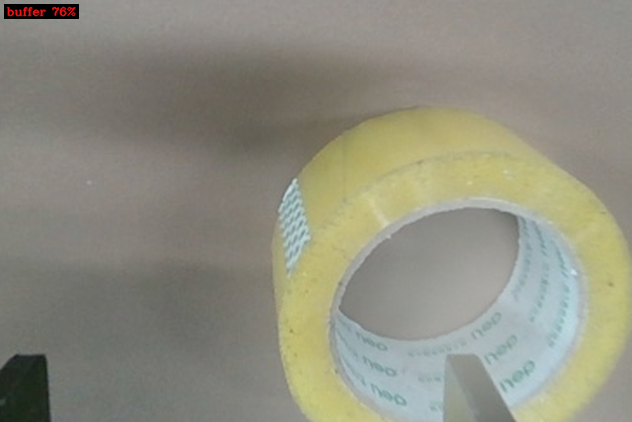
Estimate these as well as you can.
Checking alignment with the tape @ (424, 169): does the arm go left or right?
right
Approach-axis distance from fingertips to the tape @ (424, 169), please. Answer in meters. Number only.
0.030
